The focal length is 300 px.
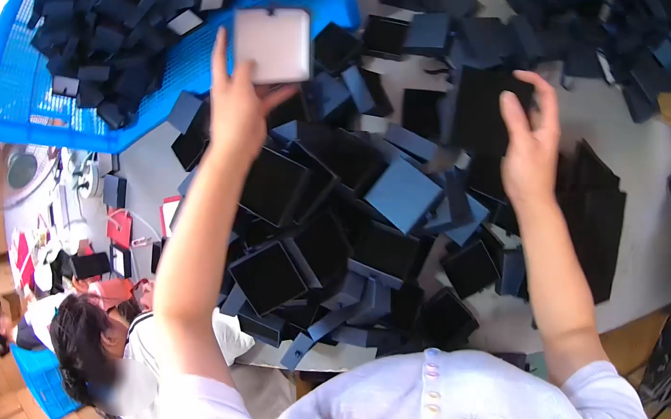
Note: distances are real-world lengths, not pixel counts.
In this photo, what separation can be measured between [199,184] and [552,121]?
35.9cm

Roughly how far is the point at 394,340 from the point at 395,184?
0.281 metres

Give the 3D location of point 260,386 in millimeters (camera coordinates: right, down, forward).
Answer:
(-218, 484, 690)

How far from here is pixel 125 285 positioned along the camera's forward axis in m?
0.749

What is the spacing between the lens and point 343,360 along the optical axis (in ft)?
1.953

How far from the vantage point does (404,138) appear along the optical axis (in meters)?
0.472

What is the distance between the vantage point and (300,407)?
0.231 m

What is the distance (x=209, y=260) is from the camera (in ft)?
0.963

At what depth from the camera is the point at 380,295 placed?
425 mm

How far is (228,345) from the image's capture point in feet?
1.901

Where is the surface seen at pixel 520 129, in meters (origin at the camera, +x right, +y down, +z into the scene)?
(0.172, -0.075, 0.231)

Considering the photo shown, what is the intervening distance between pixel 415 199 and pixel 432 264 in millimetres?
202

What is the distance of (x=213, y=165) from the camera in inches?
10.64

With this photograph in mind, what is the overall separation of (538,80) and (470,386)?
31.0 centimetres

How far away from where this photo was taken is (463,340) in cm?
51.1

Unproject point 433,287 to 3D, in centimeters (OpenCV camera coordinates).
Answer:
(19.5, 15.8, 55.9)

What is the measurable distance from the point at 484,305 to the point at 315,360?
0.425 metres

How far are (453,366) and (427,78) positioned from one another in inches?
19.08

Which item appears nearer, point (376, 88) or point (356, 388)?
point (356, 388)
